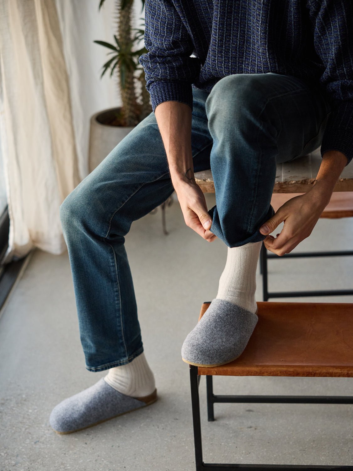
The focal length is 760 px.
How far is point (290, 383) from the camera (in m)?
2.06
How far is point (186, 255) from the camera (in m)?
2.83
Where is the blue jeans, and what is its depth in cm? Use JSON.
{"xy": [145, 183], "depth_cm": 179.7}
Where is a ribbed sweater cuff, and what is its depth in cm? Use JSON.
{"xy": [170, 92], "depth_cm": 176.5}
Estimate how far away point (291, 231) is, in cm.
152.2
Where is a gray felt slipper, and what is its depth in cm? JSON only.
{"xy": [94, 408], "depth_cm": 192.2}
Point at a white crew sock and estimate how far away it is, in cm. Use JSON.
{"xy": [240, 276], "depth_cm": 165.8}
